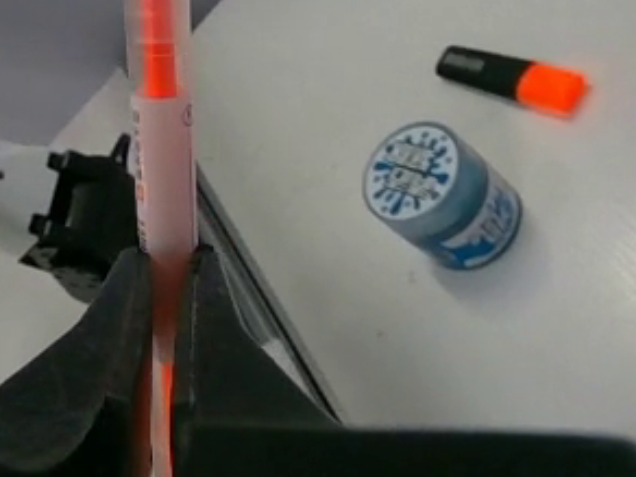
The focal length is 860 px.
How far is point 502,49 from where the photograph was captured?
0.57 metres

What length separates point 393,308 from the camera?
54.2 centimetres

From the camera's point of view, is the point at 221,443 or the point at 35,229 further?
the point at 35,229

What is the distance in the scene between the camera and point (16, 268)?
2.694 ft

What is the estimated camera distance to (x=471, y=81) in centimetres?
56.4

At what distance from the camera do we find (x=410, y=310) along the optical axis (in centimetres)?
53.4

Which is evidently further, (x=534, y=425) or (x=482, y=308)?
(x=482, y=308)

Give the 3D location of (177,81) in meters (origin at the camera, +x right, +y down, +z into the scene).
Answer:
(-0.022, -0.024, 0.129)

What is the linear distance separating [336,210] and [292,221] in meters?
0.04

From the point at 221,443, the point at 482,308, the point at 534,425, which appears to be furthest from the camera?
the point at 482,308

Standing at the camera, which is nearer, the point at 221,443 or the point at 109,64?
the point at 221,443

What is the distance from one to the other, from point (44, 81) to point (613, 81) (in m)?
0.54

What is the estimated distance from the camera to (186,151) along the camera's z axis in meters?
0.13

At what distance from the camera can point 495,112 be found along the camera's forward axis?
0.56 metres

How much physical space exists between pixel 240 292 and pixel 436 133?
20.2 cm

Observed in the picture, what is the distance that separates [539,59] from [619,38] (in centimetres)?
4.9

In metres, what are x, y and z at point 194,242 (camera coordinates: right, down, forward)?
(-0.021, 0.001, 0.142)

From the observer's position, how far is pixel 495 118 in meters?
0.55

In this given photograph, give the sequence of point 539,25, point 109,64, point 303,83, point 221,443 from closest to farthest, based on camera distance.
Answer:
point 221,443 < point 539,25 < point 303,83 < point 109,64

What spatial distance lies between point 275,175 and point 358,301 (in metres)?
0.14

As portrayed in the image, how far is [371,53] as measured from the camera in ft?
2.12

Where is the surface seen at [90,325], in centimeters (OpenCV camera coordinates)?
(-2.8, 1.1, 10.5)

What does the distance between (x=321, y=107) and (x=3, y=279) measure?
387 millimetres
